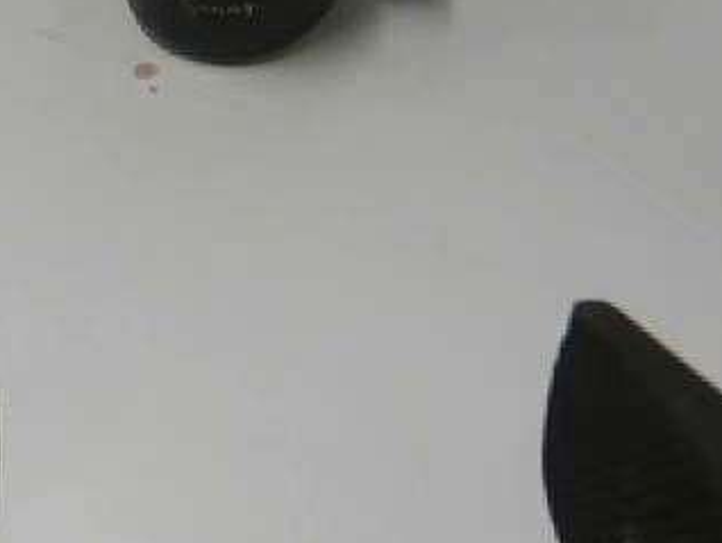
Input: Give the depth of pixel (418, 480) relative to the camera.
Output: 0.337 metres
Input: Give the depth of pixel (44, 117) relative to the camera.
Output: 0.412 metres
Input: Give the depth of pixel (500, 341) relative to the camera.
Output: 0.363 metres
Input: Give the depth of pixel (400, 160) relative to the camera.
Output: 0.403 metres
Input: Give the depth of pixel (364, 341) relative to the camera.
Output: 0.362 metres
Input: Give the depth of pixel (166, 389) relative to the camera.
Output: 0.351 metres
